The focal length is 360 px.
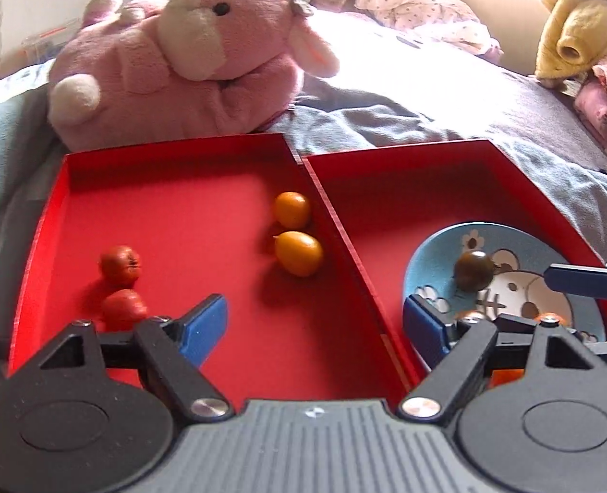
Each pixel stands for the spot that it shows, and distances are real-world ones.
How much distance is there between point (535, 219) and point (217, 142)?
348mm

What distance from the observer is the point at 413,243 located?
0.318m

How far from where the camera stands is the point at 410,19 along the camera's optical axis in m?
1.599

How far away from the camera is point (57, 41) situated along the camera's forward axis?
118.9 cm

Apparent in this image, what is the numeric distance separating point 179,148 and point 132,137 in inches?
3.09

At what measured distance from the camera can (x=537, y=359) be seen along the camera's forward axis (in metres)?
0.067

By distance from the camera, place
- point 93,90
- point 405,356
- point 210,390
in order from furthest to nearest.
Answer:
point 93,90 > point 405,356 > point 210,390

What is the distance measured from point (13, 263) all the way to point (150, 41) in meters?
0.290

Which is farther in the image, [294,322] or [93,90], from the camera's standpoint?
[93,90]

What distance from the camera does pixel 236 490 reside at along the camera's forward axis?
43mm

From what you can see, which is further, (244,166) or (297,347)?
(244,166)

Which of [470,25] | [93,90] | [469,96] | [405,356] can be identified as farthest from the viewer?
[470,25]

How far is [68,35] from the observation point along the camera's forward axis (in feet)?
4.000

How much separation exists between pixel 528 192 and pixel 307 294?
263 mm

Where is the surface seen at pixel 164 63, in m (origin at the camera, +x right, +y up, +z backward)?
(-0.165, 0.210, -0.357)

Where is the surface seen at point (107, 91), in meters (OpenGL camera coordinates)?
(-0.227, 0.171, -0.339)

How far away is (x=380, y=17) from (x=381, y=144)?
1.683 meters

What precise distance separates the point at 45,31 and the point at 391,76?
167.9 cm

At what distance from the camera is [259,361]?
22.9 cm

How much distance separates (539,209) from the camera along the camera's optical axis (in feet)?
1.048

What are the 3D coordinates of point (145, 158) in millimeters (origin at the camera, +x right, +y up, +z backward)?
(-164, 88, -338)

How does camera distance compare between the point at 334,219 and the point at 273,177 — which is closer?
the point at 334,219

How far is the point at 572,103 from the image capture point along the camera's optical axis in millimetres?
748
